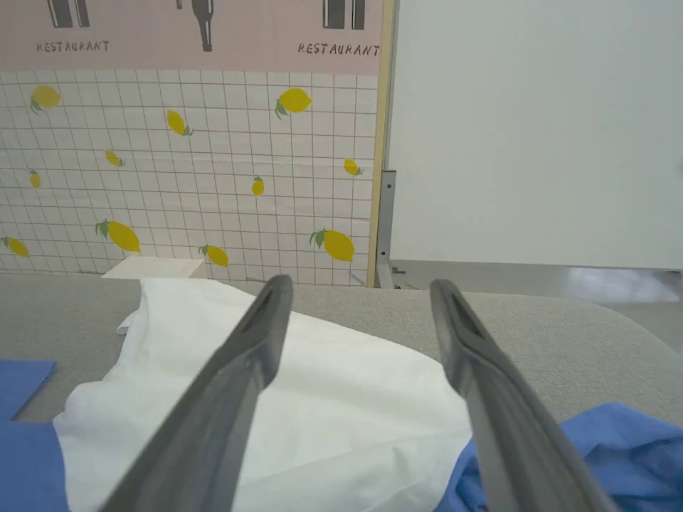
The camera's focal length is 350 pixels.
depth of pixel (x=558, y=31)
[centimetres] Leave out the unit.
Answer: 81.9
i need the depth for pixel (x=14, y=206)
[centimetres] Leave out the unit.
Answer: 94.0
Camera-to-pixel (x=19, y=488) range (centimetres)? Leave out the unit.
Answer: 19.3
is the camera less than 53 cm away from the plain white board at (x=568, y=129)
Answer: No.
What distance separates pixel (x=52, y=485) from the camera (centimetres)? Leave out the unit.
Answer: 19.6
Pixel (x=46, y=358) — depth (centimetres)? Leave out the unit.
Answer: 30.2
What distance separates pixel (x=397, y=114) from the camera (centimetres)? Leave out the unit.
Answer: 92.8
